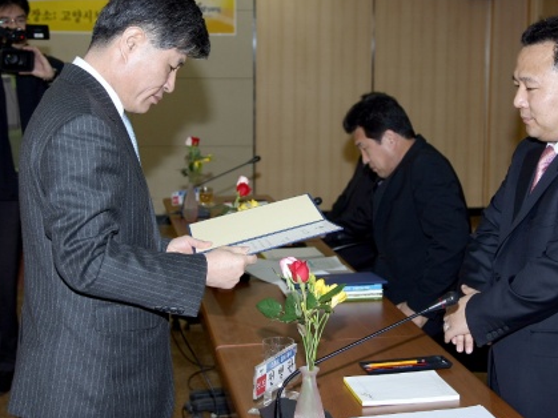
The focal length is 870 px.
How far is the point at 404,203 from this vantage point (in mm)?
3388

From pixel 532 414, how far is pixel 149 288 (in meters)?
0.99

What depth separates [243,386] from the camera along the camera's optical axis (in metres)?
2.07

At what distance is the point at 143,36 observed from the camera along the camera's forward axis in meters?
1.74

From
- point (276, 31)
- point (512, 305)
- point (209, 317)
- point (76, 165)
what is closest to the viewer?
point (76, 165)

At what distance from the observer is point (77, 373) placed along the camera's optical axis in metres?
1.73

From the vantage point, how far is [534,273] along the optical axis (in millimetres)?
2002

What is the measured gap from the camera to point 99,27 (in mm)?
1774

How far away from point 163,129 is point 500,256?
19.4 ft

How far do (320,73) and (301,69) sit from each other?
18 centimetres

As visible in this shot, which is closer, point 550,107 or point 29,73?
point 550,107

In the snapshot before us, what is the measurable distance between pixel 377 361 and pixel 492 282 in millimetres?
365

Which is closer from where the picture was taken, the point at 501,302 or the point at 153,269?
the point at 153,269

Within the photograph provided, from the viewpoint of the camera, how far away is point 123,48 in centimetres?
175

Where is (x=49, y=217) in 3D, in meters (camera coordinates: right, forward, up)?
(-0.43, 1.63, -0.02)

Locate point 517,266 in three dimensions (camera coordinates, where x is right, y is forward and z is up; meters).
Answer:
(0.59, 2.15, -0.14)

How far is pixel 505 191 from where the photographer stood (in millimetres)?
2411

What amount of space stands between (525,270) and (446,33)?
650cm

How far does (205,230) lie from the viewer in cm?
259

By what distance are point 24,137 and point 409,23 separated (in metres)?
6.82

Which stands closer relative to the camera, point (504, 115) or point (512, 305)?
point (512, 305)

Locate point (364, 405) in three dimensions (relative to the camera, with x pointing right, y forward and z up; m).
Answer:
(0.19, 1.92, -0.43)

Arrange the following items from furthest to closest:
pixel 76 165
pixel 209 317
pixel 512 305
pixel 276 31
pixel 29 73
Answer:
pixel 276 31
pixel 29 73
pixel 209 317
pixel 512 305
pixel 76 165
